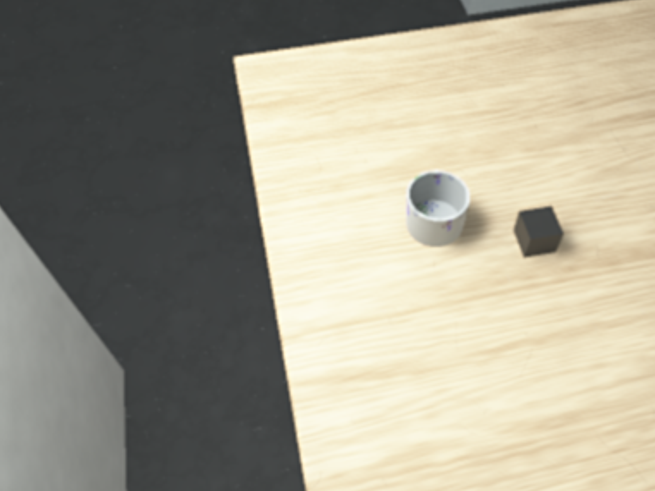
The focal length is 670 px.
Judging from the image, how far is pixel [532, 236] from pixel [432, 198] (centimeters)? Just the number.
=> 9
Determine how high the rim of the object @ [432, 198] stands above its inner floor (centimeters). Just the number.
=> 4
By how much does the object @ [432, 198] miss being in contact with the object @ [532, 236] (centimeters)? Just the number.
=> 4
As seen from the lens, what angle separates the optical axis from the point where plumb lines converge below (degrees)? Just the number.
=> 33
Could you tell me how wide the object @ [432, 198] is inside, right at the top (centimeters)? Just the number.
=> 5
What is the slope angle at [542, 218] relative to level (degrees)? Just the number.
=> 0
